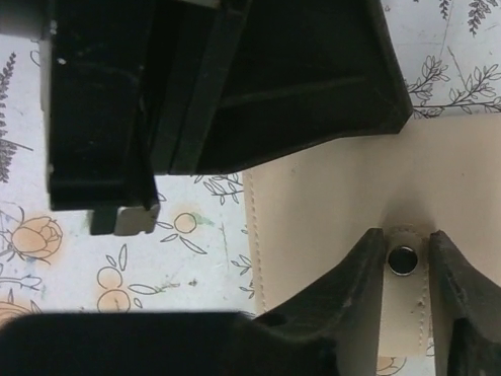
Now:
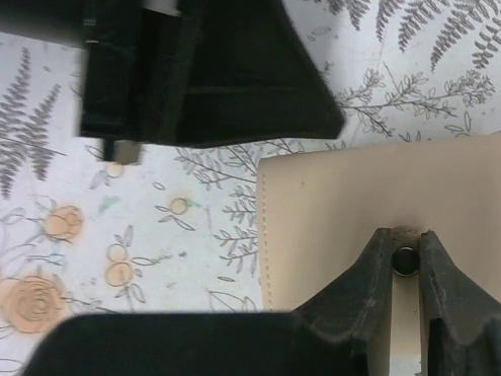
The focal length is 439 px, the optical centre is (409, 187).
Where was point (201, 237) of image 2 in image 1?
[216, 263]
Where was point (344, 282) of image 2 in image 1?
on the gripper
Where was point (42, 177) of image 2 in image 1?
[3, 178]
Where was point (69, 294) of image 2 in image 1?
hidden
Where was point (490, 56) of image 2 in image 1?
out of view
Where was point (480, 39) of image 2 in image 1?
out of view
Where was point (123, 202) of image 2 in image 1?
hidden
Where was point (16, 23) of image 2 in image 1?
moved
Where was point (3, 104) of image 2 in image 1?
out of view
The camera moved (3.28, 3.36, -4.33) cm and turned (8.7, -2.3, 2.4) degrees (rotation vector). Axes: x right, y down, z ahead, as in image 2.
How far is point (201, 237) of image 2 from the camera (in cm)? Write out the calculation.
Match in image 1: (216, 263)
Lens distortion: small
With the camera's turn undone = (216, 263) rotated by (-8.7, 2.3, -2.4) degrees = (234, 340)
Parallax in y = 340 - 237 = 103 px
Pixels from centre = 340 - 187 = 153 px
Depth = (focal length * move down - pixels from centre * move ahead) / parallax = (439 * 3.36 - 153 * (-4.33)) / 103 = (1475.04 - (-662.49)) / 103 = 2137.53 / 103 = 20.8 cm
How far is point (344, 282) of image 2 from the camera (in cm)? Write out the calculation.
Match in image 1: it moves with the camera, so can't triangulate
Estimated depth ~ 9.7 cm
